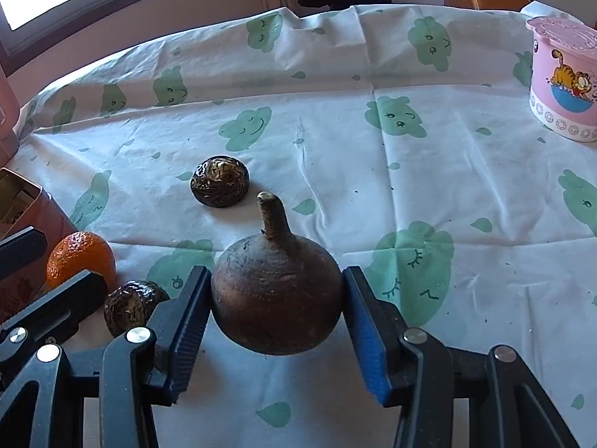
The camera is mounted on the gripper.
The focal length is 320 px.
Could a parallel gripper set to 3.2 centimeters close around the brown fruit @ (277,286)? no
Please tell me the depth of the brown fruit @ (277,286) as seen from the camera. Depth: 9.4 centimeters.
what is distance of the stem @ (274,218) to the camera Its depth is about 10.2 centimeters.
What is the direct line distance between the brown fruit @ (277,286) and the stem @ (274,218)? About 2.2 centimeters.
